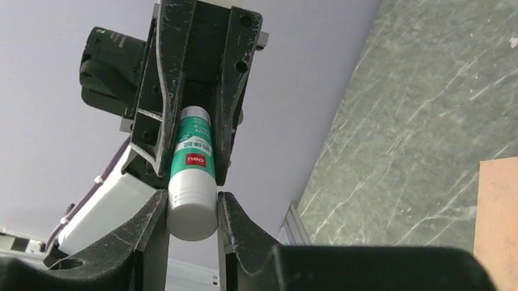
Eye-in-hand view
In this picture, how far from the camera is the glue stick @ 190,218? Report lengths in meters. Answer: 0.128
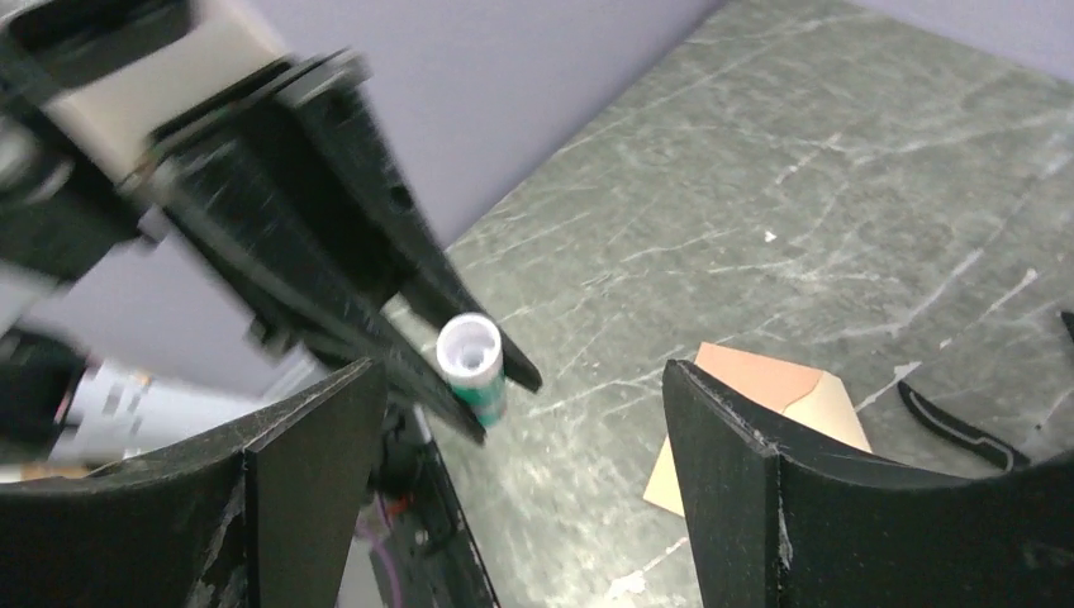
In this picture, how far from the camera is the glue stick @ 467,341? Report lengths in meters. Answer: 0.171
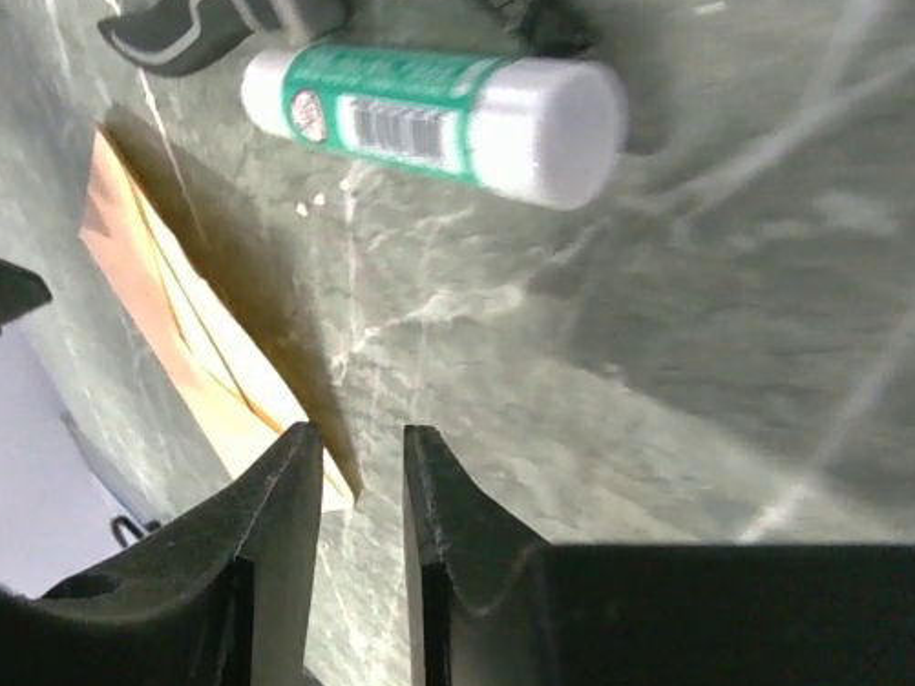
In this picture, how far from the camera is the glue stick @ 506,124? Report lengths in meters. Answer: 0.106
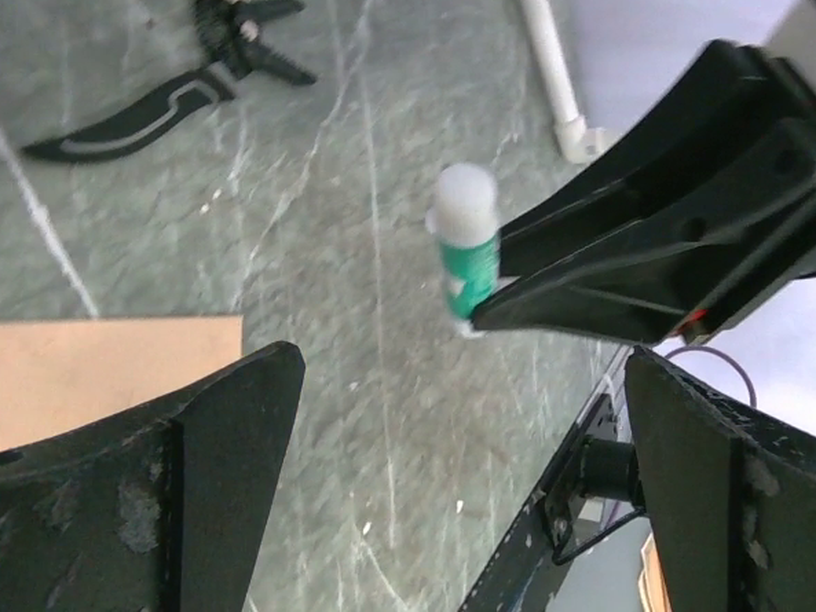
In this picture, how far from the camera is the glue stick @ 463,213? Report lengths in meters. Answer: 0.173
